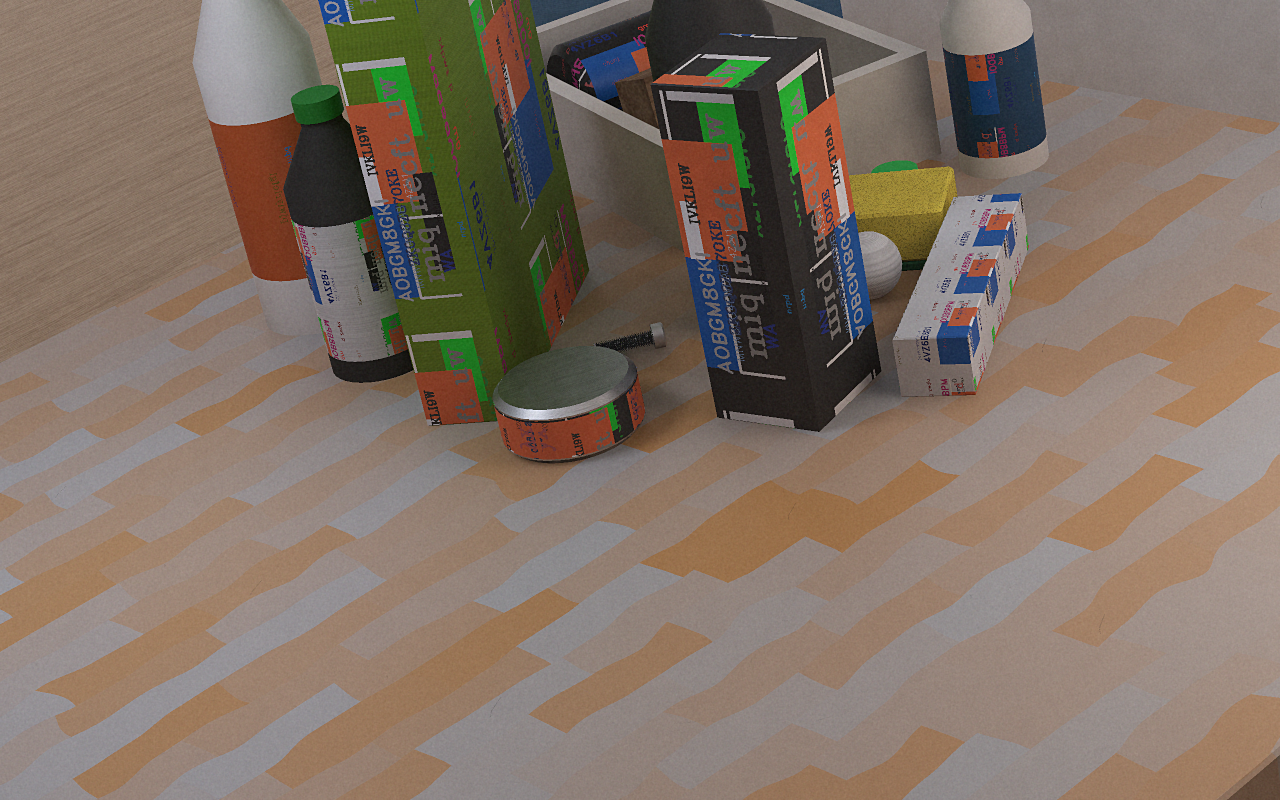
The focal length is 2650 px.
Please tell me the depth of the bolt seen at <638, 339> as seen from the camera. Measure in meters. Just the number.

1.62

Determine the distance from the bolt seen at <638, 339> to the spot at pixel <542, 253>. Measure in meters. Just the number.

0.09

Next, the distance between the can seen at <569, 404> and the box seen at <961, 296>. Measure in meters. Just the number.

0.23

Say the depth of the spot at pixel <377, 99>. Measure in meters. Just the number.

1.49

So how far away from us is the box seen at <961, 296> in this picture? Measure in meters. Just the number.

1.52

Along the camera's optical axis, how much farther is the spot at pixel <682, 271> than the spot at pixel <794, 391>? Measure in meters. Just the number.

0.23

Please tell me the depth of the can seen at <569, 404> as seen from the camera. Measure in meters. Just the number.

1.50

